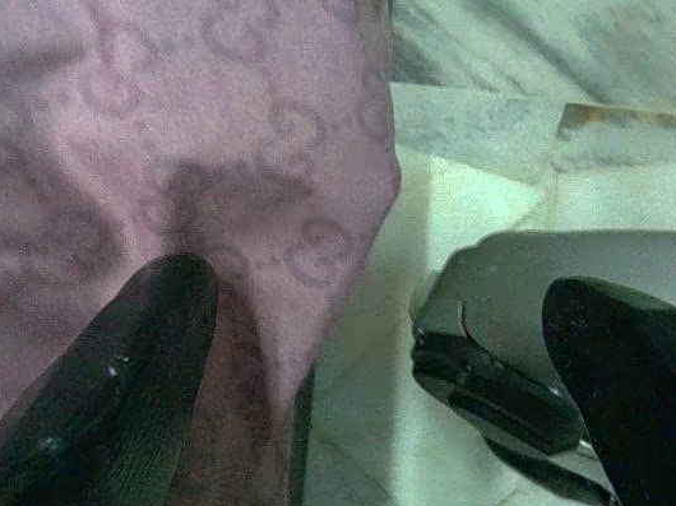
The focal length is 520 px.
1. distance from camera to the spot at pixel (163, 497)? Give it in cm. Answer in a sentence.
In camera coordinates, the spot at pixel (163, 497) has a depth of 7.8 centimetres.
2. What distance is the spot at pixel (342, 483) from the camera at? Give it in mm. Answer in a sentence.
The camera is separated from the spot at pixel (342, 483) by 543 millimetres.
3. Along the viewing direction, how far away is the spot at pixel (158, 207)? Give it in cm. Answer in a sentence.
From where the picture was taken, the spot at pixel (158, 207) is about 9.9 centimetres away.
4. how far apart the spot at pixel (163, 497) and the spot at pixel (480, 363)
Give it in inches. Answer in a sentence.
The straight-line distance between the spot at pixel (163, 497) and the spot at pixel (480, 363) is 6.3 inches.
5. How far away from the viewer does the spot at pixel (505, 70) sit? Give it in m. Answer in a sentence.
In camera coordinates, the spot at pixel (505, 70) has a depth of 0.703 metres.
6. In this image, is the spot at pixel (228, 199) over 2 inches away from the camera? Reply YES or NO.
YES.
